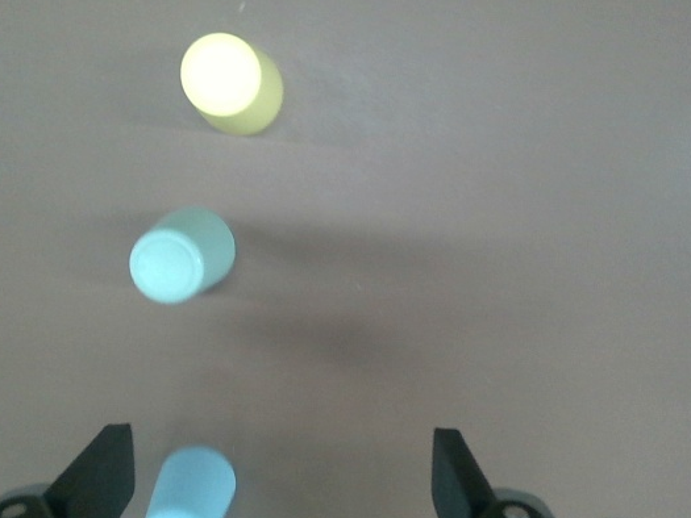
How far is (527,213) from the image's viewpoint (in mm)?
461

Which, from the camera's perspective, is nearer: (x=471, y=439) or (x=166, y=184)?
(x=166, y=184)

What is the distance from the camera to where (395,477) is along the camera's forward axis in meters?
0.50

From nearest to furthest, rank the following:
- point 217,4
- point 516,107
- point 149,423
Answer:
1. point 217,4
2. point 516,107
3. point 149,423

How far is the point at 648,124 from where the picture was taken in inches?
17.76

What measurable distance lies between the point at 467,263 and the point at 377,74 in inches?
7.29

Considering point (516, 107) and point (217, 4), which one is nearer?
point (217, 4)

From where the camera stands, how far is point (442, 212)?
0.46 meters

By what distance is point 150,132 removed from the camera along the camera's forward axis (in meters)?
0.43

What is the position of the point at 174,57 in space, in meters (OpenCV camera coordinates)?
(-0.145, -0.172, 0.423)

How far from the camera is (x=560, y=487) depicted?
514 millimetres

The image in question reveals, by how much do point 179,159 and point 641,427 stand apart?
504mm

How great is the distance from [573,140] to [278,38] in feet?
0.88

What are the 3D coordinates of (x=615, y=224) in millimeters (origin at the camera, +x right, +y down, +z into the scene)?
(242, -31, 466)

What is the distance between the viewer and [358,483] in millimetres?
504

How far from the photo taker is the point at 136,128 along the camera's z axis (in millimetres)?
432

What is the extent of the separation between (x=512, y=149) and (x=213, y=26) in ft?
0.91

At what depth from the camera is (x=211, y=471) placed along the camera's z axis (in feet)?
1.53

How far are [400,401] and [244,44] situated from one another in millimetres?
342

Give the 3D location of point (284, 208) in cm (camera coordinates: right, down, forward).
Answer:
(-5.4, -4.5, 45.1)

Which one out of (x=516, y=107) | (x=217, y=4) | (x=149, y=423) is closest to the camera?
(x=217, y=4)

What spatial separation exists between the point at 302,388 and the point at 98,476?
36.7 cm

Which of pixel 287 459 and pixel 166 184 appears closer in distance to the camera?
pixel 166 184
